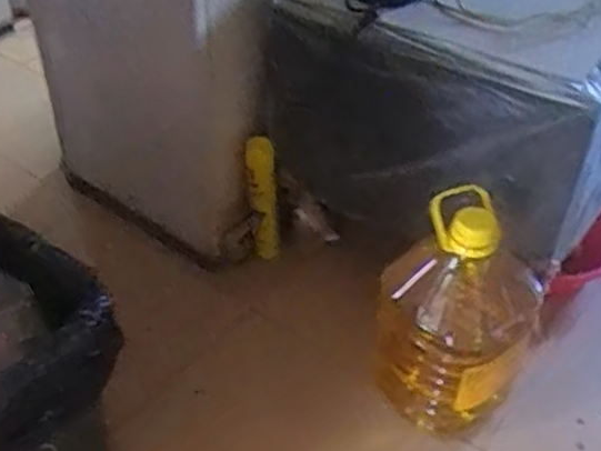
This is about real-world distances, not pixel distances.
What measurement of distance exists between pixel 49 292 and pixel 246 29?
0.563 meters

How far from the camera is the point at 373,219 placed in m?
1.623

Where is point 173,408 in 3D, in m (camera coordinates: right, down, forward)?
(-0.251, 0.362, 1.566)

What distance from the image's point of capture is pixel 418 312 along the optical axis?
1389 mm

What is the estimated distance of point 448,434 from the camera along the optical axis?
4.768 feet

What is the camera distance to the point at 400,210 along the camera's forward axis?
1.585m

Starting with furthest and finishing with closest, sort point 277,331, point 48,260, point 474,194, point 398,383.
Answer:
point 277,331 > point 398,383 > point 474,194 > point 48,260

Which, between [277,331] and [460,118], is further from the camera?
[277,331]

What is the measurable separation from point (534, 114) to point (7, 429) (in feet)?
3.056

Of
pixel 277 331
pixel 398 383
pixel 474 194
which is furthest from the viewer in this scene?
pixel 277 331

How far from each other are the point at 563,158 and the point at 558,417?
51.6cm

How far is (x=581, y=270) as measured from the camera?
159.7cm

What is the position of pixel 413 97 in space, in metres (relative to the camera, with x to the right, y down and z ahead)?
(0.204, -0.231, 1.440)

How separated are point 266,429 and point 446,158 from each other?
0.626m

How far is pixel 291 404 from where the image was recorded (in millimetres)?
1576

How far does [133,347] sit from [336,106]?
0.661 metres

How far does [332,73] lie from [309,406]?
646 mm

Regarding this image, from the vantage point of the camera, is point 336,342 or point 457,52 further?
point 336,342

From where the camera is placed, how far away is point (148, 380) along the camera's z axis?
159.7cm

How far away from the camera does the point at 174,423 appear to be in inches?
60.85

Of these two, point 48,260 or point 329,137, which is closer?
point 48,260

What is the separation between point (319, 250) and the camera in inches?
67.55

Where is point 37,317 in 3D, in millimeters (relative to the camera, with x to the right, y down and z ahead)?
(-412, 143, 1228)
